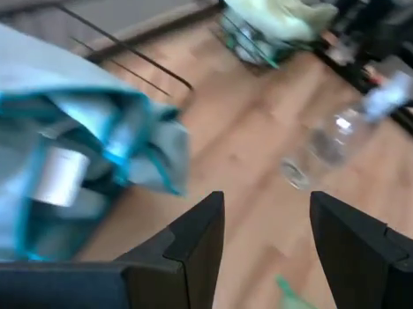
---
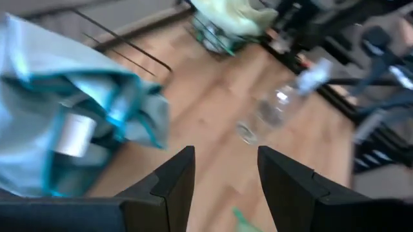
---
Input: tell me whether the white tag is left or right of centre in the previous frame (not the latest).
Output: Left.
